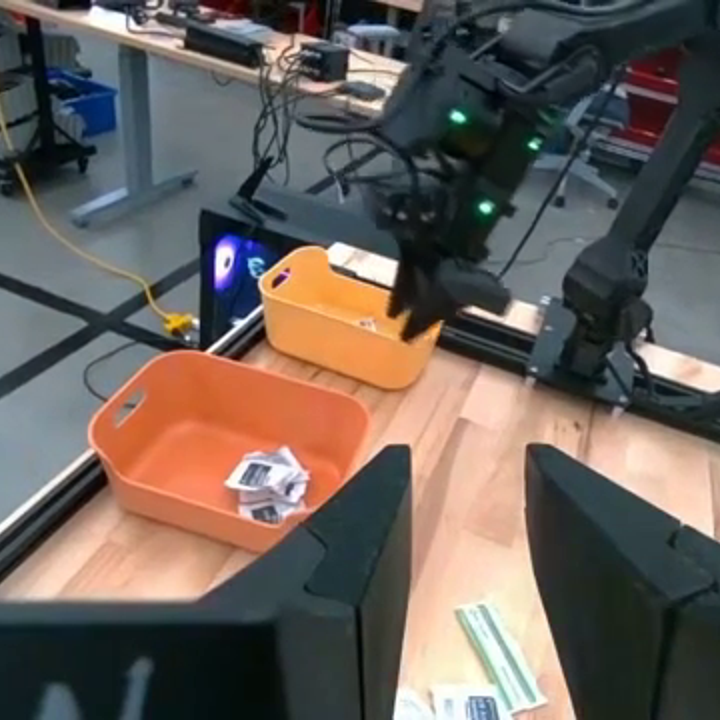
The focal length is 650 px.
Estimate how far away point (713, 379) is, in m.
0.862
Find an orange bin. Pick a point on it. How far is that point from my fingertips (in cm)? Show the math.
Where the fingertips would meet: pixel (473, 479), depth ≈ 11.0 cm
Orange bin: pixel (201, 411), depth ≈ 60.8 cm
Forward = object depth − fingertip depth = 60.8 − 11.0 = 49.8 cm
Right of the fingertips ≈ -21.0 cm
Down from the fingertips ≈ 2.3 cm
Straight-line distance = √(forward² + right² + down²) = √(49.8² + (-21.0)² + 2.3²) = 54.1 cm
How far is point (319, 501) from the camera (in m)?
0.566
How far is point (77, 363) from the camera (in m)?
1.921
